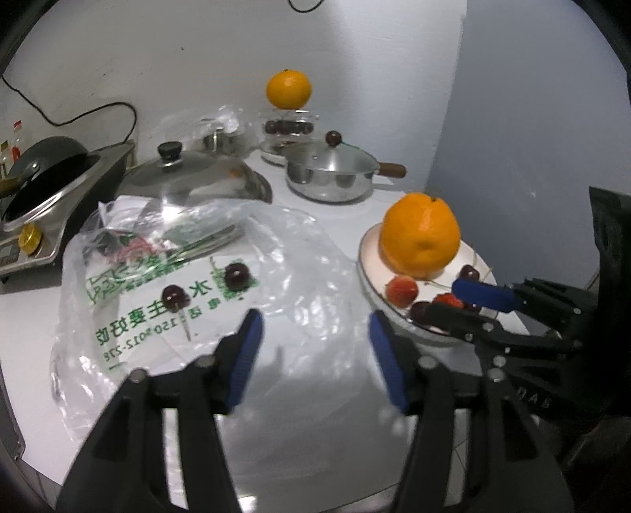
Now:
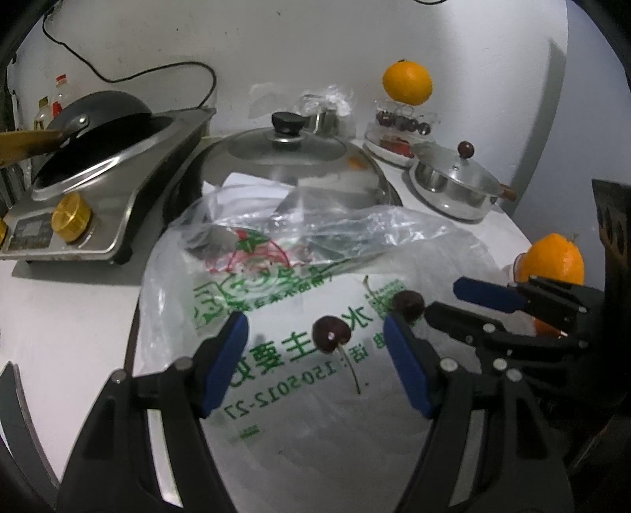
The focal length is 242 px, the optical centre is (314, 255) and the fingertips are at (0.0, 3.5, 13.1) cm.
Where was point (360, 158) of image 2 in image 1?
[237, 168]
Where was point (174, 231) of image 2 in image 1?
[80, 236]
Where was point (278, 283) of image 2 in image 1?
[147, 266]
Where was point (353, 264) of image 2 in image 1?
[206, 249]
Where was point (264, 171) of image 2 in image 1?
[153, 190]
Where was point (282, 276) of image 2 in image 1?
[150, 262]
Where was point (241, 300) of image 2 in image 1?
[123, 280]
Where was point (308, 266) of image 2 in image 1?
[166, 252]
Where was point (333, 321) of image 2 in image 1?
[173, 288]
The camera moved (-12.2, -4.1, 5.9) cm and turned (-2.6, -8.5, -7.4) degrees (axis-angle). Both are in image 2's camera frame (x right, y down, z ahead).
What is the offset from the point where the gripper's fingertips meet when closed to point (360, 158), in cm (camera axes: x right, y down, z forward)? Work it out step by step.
In image 1: (237, 168)
Lens distortion: too large to triangulate
Depth ≈ 29.0 cm
Right of the camera ≈ 5.9 cm
Down from the camera ≈ -12.3 cm
Offset = (right, down, depth) - fingertips = (5.9, -12.3, 29.0) - (0.0, 3.5, 13.1) = (5.9, -15.8, 15.9) cm
Is that point where the fingertips would close? no
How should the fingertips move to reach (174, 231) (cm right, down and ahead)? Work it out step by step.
In image 1: (80, 236)
Lens distortion: too large to triangulate
Depth ≈ 12.2 cm
Right of the camera ≈ -8.1 cm
Down from the camera ≈ -1.3 cm
Offset = (right, down, depth) - fingertips = (-8.1, -1.3, 12.2) - (0.0, 3.5, 13.1) = (-8.1, -4.8, -0.9) cm
Is that point where the fingertips would close? no
